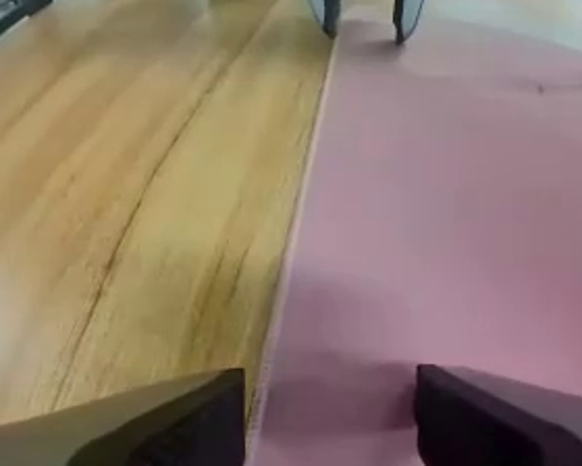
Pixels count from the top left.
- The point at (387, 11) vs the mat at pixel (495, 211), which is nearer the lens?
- The mat at pixel (495, 211).
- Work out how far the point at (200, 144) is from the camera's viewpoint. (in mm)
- 190mm.
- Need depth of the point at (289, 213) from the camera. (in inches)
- 6.2in.
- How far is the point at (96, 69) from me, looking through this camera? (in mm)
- 258mm.
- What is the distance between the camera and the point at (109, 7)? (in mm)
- 366mm.
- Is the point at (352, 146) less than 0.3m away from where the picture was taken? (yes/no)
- Yes.
